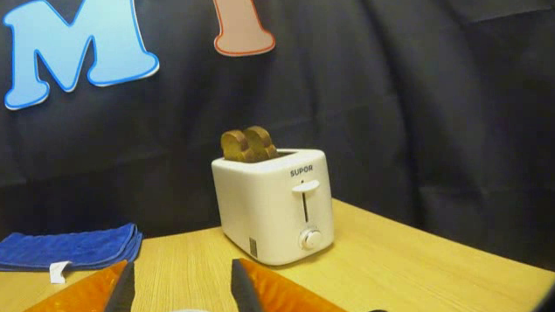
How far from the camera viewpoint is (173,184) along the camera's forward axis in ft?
1.79

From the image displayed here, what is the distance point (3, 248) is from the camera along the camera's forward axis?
1.070ft

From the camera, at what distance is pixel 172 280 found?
0.35 meters

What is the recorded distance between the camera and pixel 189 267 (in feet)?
1.27

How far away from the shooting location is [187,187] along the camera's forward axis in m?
0.56

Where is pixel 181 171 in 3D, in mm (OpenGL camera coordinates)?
(-197, -38, -551)

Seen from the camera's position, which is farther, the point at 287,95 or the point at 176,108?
the point at 287,95

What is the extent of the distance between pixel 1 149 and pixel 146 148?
33.9 centimetres

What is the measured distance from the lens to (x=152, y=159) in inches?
20.63

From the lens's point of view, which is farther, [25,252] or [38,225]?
[38,225]

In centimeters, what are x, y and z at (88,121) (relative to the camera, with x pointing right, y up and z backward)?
(-37.1, 7.8, -45.9)

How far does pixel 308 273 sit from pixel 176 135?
393mm

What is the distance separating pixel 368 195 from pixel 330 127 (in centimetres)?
20.2

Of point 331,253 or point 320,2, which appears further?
point 320,2

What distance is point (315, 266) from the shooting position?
1.175 ft

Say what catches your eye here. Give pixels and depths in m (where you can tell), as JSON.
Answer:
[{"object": "folded blue cloth", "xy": [59, 249], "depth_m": 0.389}, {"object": "white toaster", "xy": [278, 204], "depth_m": 0.351}, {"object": "wooden table", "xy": [400, 287]}]

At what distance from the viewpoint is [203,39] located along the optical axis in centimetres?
56.1

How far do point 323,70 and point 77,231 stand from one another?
71.8cm
